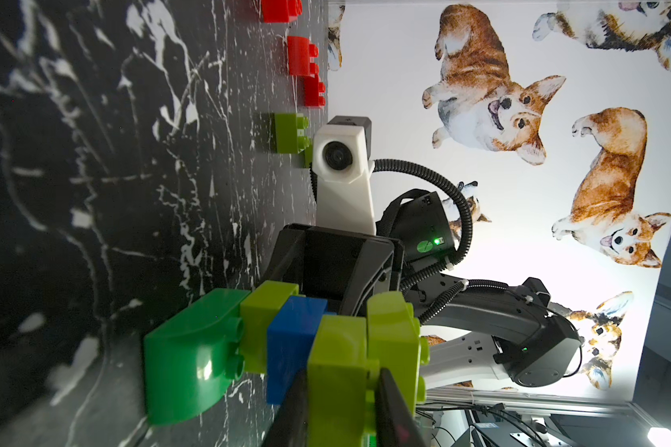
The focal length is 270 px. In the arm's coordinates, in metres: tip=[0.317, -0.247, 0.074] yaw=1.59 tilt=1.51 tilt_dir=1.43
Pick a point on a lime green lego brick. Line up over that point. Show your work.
Lime green lego brick: at (260, 307)
Where the gripper would land: (209, 374)
Error right in the picture ≈ 0.027 m
Error up in the picture ≈ 0.002 m
Picture right, in the arm's axes = (cos(yaw), sin(yaw)) = (cos(1.59), sin(1.59)) = (-0.019, 1.000)
Picture up, in the arm's axes = (-sin(yaw), cos(yaw)) = (-1.000, -0.019)
Move = error right * picture right + error up * picture up = 0.027 * (-0.019, 1.000) + 0.002 * (-1.000, -0.019) = (-0.003, 0.027) m
Target = tip + move = (0.317, -0.247) + (-0.003, 0.027) = (0.314, -0.220) m
Distance to move = sqrt((-0.003)^2 + 0.027^2) = 0.027 m
Lined up before moving (within 0.02 m)? 0.027 >= 0.02, so no
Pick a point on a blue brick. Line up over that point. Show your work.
Blue brick: at (292, 329)
Where the gripper would land: (209, 374)
Error right in the picture ≈ 0.016 m
Error up in the picture ≈ 0.006 m
Picture right, in the arm's axes = (cos(yaw), sin(yaw)) = (cos(1.59), sin(1.59)) = (-0.019, 1.000)
Picture up, in the arm's axes = (-sin(yaw), cos(yaw)) = (-1.000, -0.019)
Move = error right * picture right + error up * picture up = 0.016 * (-0.019, 1.000) + 0.006 * (-1.000, -0.019) = (-0.006, 0.016) m
Target = tip + move = (0.317, -0.247) + (-0.006, 0.016) = (0.311, -0.231) m
Distance to move = sqrt((-0.006)^2 + 0.016^2) = 0.017 m
Lined up before moving (within 0.02 m)? 0.017 < 0.02, so yes
